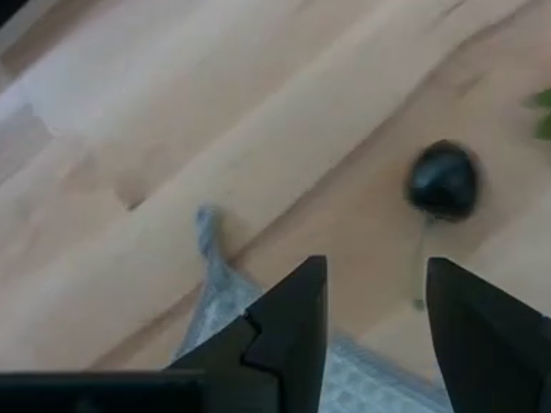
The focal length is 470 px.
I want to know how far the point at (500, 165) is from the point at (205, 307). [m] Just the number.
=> 0.116
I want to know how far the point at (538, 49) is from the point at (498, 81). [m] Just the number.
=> 0.017
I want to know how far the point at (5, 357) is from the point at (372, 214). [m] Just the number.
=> 0.156
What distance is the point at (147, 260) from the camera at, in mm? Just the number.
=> 186
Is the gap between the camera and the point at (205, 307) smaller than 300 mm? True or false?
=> true
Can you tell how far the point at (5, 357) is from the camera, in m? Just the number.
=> 0.199
